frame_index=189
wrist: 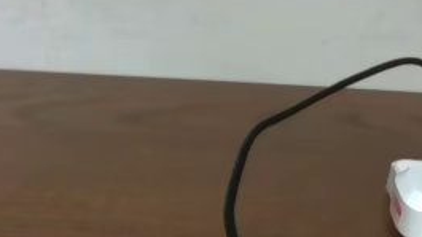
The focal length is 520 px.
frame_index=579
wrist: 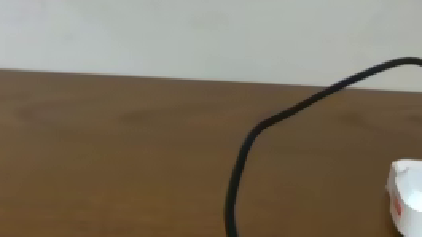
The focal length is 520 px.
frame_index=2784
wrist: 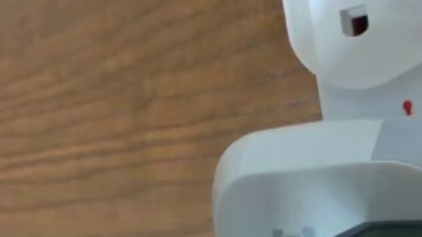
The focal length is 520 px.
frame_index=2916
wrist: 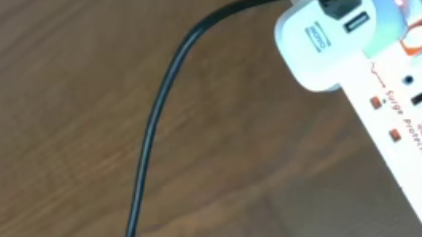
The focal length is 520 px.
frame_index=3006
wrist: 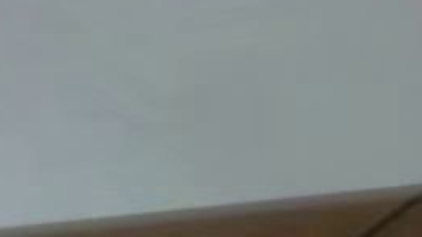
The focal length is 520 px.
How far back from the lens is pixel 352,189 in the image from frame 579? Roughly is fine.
about 416 mm
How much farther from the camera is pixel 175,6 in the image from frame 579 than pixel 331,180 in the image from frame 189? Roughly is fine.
166 mm
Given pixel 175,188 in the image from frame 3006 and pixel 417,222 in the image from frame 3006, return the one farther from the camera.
pixel 175,188 in the image from frame 3006
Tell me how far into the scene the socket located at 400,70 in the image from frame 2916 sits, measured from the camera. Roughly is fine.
about 290 mm
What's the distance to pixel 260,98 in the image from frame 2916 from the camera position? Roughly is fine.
about 357 mm
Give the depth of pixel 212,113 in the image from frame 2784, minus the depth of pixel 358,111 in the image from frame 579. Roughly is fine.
-374 mm
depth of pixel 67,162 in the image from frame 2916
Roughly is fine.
about 433 mm
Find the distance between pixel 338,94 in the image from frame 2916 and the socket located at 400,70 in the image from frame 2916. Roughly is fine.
about 51 mm
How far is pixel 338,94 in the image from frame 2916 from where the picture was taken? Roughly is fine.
about 332 mm
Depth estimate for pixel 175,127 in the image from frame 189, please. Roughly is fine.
about 518 mm
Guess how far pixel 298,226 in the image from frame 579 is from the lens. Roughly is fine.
about 376 mm
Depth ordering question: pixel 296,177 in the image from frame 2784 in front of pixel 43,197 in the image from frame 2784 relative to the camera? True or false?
true
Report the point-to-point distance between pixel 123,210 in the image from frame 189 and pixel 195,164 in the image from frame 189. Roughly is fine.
about 83 mm
